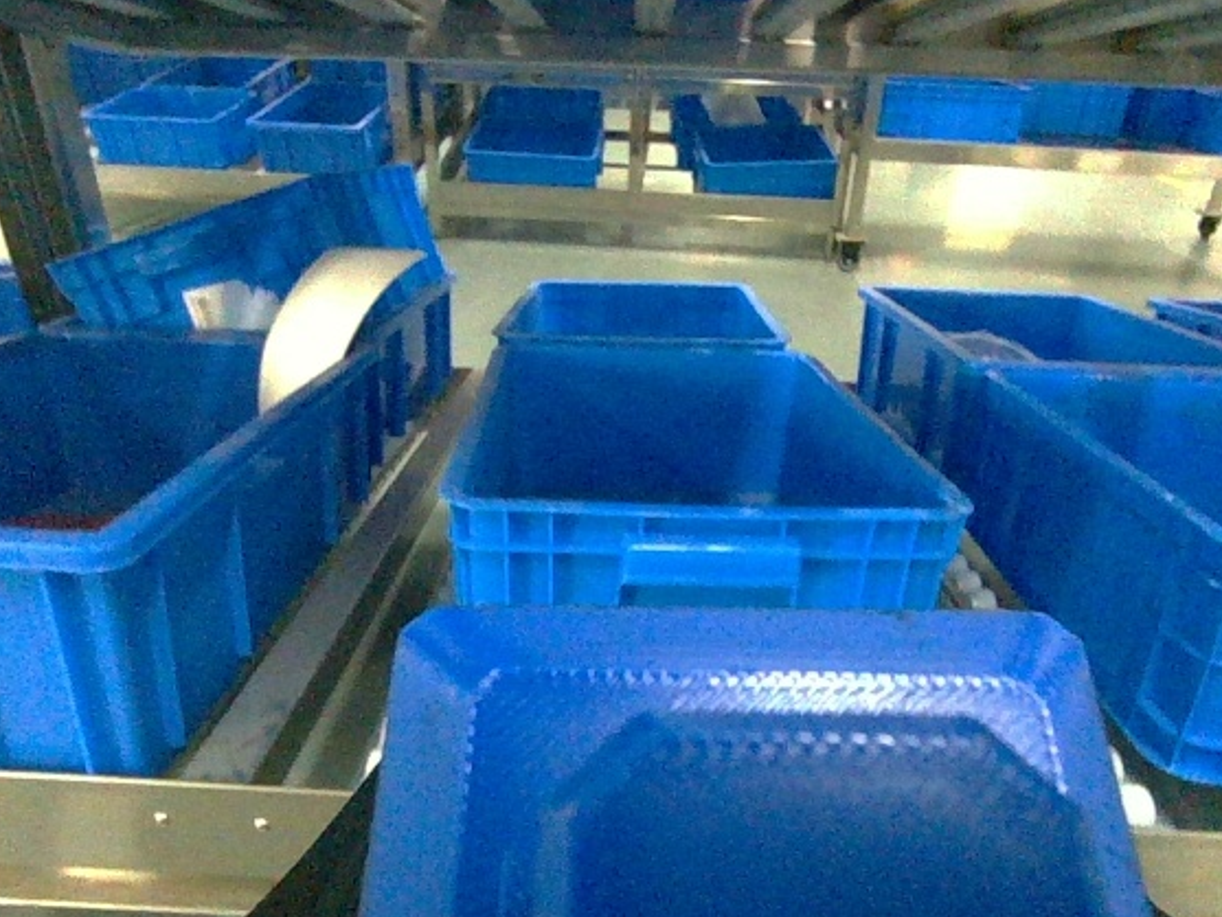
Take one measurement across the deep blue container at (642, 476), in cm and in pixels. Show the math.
Actual size ≈ 30.9 cm
Edges: (448, 475), (942, 478)
Apparent size = sqrt((942 - 448)^2 + (478 - 475)^2) = 494 px
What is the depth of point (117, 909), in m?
0.49
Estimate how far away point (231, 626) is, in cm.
59.3
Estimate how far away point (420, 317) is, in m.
1.12
